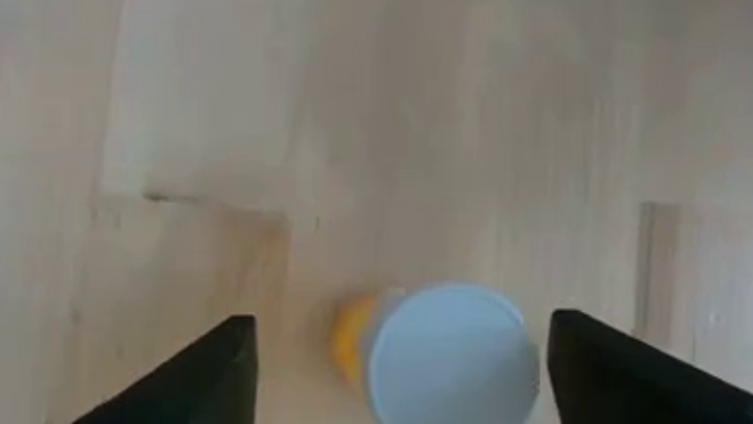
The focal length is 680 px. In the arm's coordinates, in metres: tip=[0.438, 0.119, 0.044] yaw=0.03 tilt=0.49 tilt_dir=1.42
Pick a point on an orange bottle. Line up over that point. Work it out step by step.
Orange bottle: at (452, 371)
Where the gripper would land: (419, 347)
Gap right in the image ≈ 0.001 m
Gap up in the image ≈ -0.003 m
Image right, in the arm's axes = (cos(yaw), sin(yaw)) = (cos(0.03), sin(0.03)) = (1.000, 0.030)
Image up, in the arm's axes = (-sin(yaw), cos(yaw)) = (-0.030, 1.000)
Move = gap right × image right + gap up × image up = 0.001 × (1.000, 0.030) + (-0.003) × (-0.030, 1.000) = (0.001, -0.003) m
New position = tip + move = (0.438, 0.119) + (0.001, -0.003) = (0.439, 0.116) m
Length of the move = √(0.001² + (-0.003)²) = 0.003 m
Lined up to begin with (within 0.02 m)? 0.003 < 0.02, so yes
